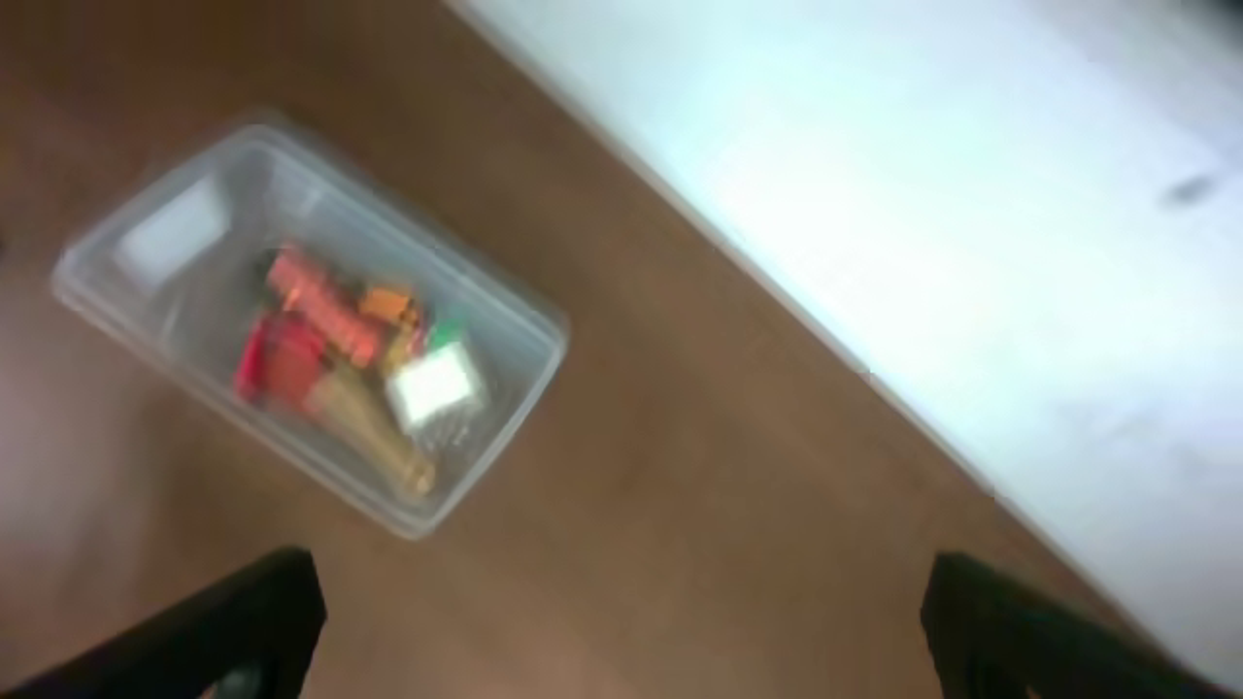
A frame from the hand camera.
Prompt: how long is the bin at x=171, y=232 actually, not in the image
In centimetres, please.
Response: 32.9 centimetres

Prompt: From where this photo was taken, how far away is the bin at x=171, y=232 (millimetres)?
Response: 492 millimetres

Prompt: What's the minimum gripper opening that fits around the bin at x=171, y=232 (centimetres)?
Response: 21.2 centimetres

